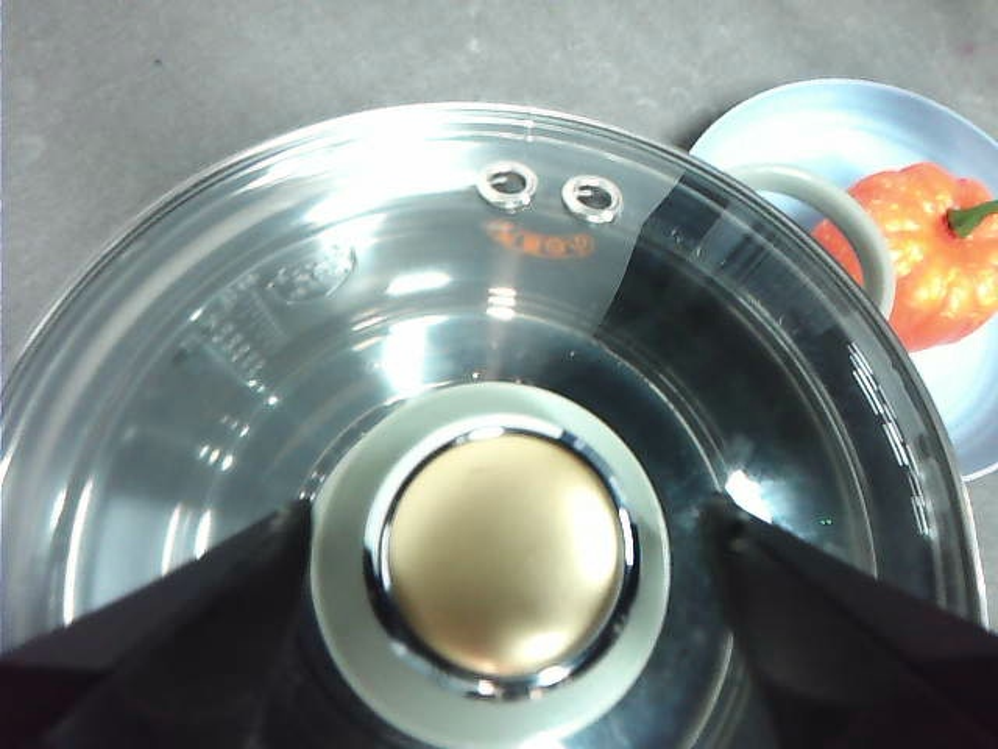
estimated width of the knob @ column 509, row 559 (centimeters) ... 4
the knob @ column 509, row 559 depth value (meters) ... 0.12
